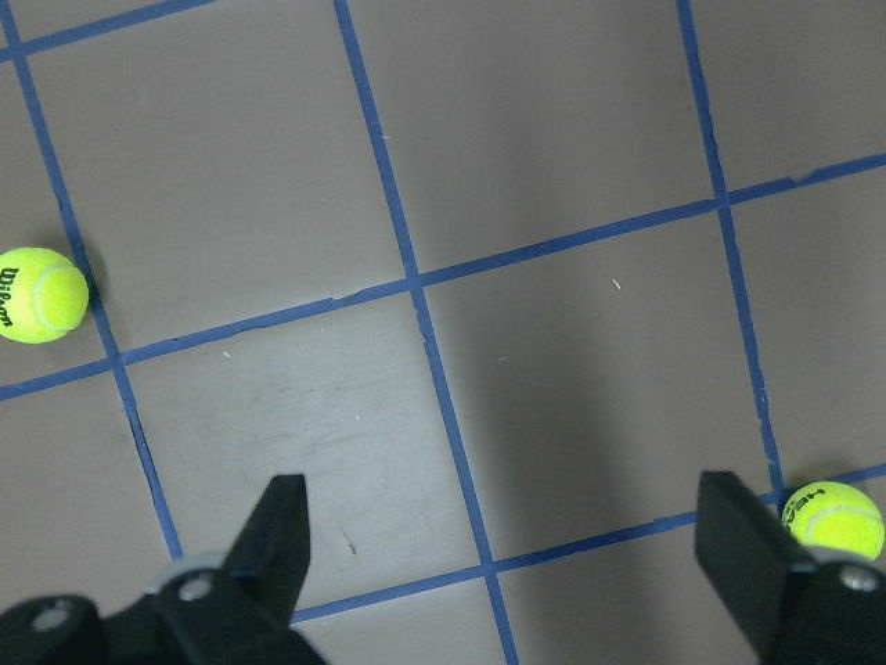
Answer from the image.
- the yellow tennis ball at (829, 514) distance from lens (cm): 46.0
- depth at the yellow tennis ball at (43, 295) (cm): 43.9
